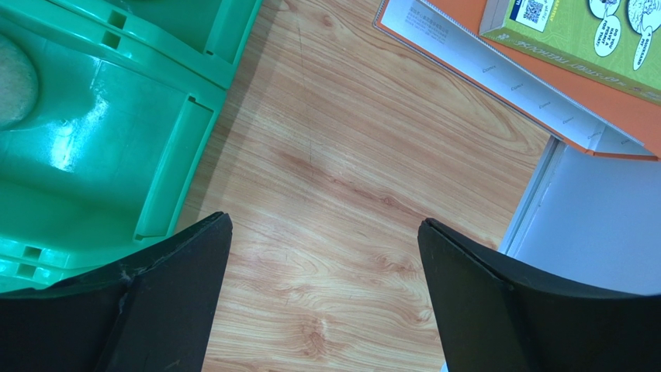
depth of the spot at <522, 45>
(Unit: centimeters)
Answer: 23.1 cm
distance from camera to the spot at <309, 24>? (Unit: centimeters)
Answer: 25.8 cm
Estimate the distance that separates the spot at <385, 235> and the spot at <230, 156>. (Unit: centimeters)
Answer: 15.6 cm
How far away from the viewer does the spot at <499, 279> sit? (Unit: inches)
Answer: 3.1 in
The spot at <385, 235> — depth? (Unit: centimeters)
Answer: 31.1 cm
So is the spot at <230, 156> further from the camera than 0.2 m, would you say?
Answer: Yes
